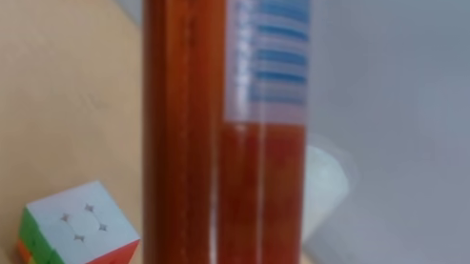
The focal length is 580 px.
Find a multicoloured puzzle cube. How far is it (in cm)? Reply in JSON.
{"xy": [77, 241], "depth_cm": 37.8}
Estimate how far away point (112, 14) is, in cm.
62.9
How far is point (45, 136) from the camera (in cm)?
49.7
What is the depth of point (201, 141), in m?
0.088
